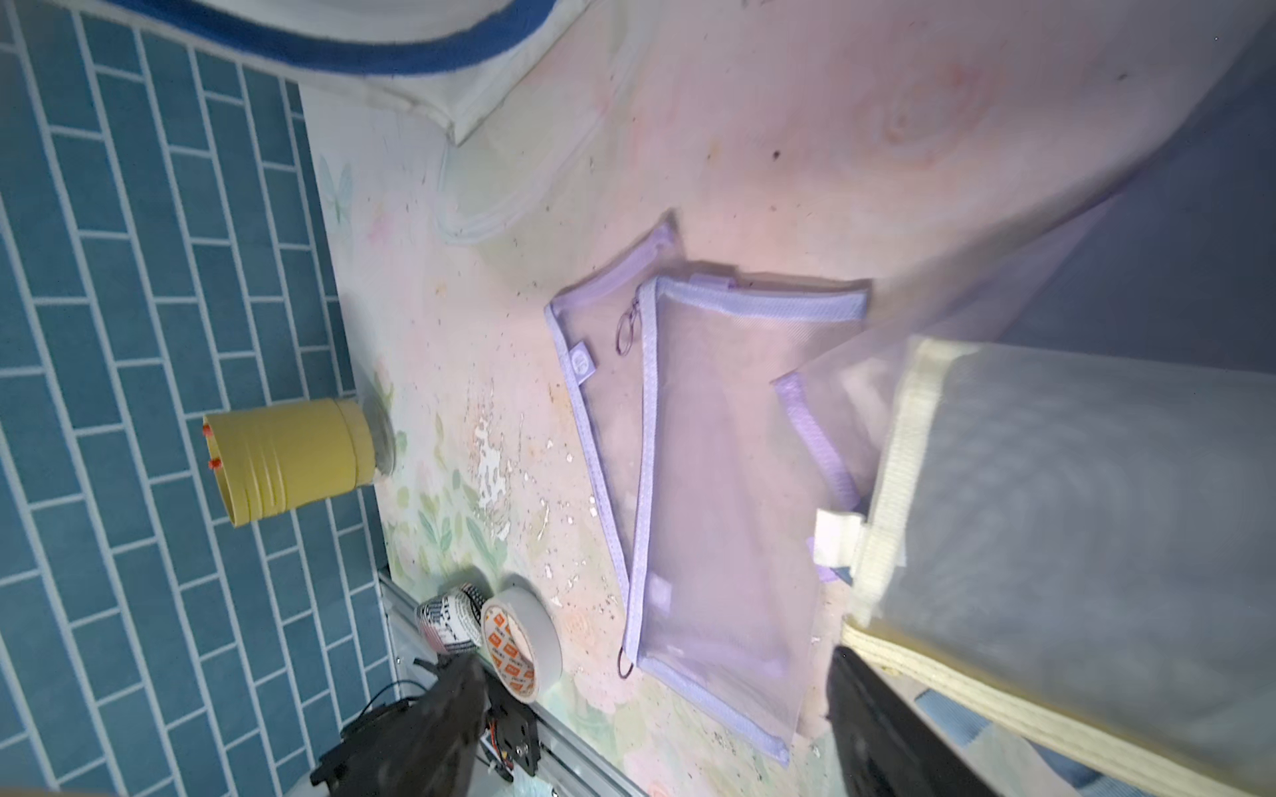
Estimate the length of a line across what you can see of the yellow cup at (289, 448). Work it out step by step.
Actual size: about 10.6 cm
Edge pixels: (276, 405), (307, 502)
Size in the image = sqrt((307 - 276)^2 + (502 - 405)^2) = 102 px
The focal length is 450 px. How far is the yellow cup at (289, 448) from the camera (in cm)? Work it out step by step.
Distance from the camera = focal length * actual size / size in the image = 450 * 10.6 / 102 = 46.8 cm
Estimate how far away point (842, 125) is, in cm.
17.8
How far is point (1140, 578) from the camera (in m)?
0.121
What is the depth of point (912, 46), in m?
0.159
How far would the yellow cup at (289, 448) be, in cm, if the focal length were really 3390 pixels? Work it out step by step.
Distance from the camera = focal length * actual size / size in the image = 3390 * 10.6 / 102 = 352.3 cm
